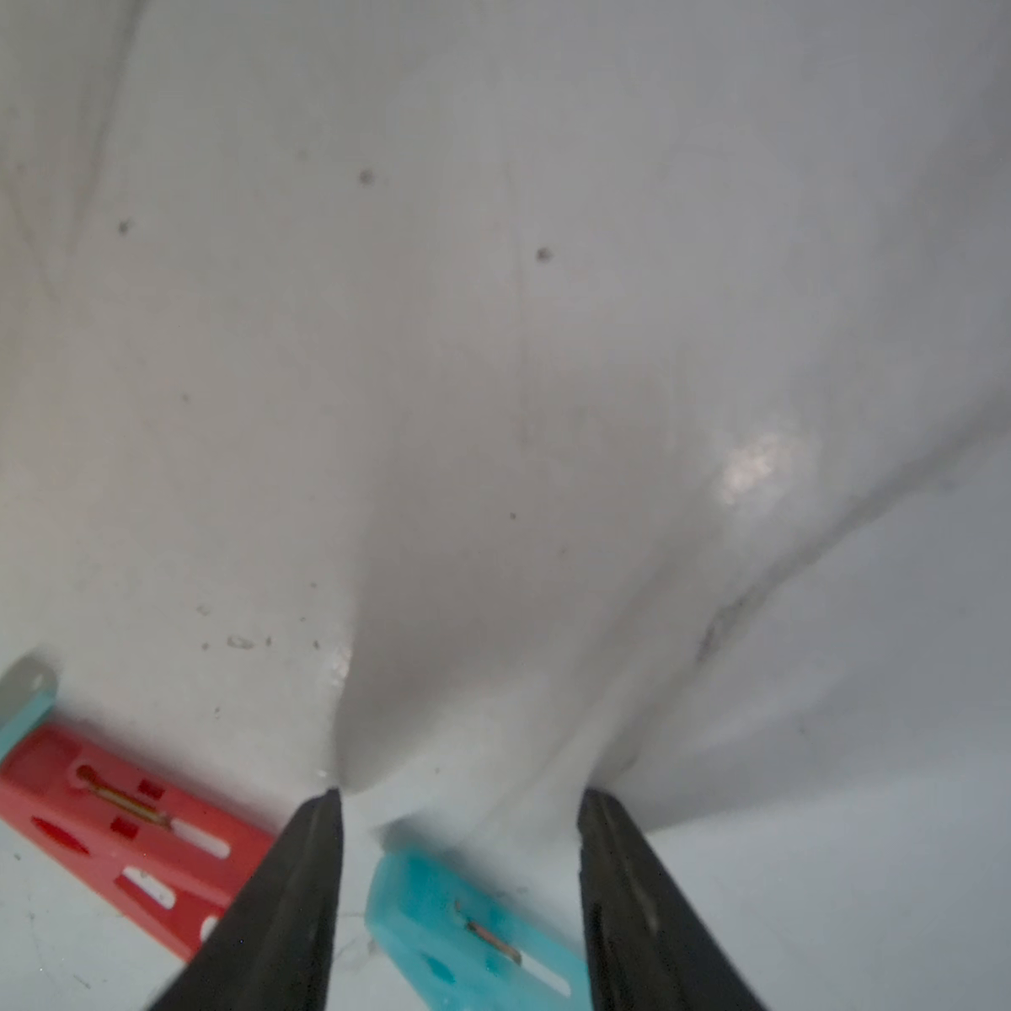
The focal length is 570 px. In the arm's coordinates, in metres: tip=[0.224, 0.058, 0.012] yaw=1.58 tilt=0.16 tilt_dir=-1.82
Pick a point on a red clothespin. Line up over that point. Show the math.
Red clothespin: at (157, 851)
Where the gripper would land: (470, 812)
Gap right in the picture ≈ -0.053 m
Gap up in the picture ≈ -0.007 m
Picture right, in the arm's axes = (cos(yaw), sin(yaw)) = (cos(1.58), sin(1.58)) = (-0.009, 1.000)
Picture up, in the arm's axes = (-sin(yaw), cos(yaw)) = (-1.000, -0.009)
Move = gap right * picture right + gap up * picture up = -0.053 * (-0.009, 1.000) + (-0.007) * (-1.000, -0.009) = (0.007, -0.053) m
New position = tip + move = (0.224, 0.058) + (0.007, -0.053) = (0.231, 0.005) m
Distance to move = sqrt(0.007^2 + (-0.053)^2) = 0.053 m
Already lined up (within 0.02 m)? 0.053 >= 0.02, so no
